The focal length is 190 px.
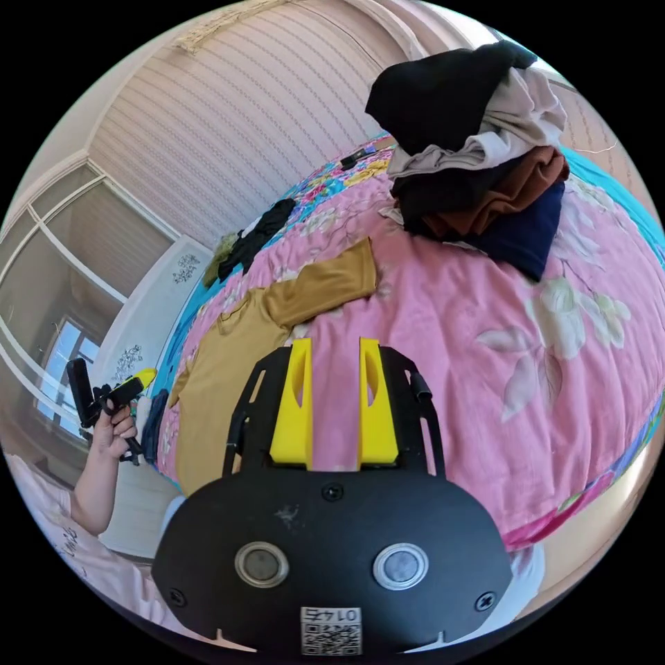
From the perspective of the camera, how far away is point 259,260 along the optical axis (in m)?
0.604

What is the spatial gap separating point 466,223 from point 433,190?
0.060m

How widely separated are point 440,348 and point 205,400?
0.474 metres

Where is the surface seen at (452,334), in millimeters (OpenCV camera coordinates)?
(111, -6, 162)

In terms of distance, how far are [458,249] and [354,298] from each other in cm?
14.9

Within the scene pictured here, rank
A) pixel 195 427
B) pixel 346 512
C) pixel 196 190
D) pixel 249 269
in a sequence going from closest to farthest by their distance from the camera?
1. pixel 346 512
2. pixel 195 427
3. pixel 249 269
4. pixel 196 190

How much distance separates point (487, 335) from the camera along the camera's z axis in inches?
5.53

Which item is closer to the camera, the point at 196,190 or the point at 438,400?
the point at 438,400

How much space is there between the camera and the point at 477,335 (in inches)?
5.77

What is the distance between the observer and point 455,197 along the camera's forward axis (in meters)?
0.145

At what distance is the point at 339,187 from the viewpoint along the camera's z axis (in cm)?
60.1

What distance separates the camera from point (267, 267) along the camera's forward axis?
0.533m

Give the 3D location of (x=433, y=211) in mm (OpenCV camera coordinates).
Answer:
(117, -150, 179)

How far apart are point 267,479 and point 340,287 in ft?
0.854

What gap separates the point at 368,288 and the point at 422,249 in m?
0.096

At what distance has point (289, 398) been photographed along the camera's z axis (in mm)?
78

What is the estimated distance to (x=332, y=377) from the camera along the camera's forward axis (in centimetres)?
20.7

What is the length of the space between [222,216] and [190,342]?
4.479 ft

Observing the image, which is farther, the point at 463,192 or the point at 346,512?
the point at 463,192

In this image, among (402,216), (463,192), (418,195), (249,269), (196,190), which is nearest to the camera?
(463,192)

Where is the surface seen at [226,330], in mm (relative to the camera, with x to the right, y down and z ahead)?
(-302, -29, 504)

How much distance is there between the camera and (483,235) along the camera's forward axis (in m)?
0.156

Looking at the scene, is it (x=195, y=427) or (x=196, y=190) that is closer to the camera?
(x=195, y=427)
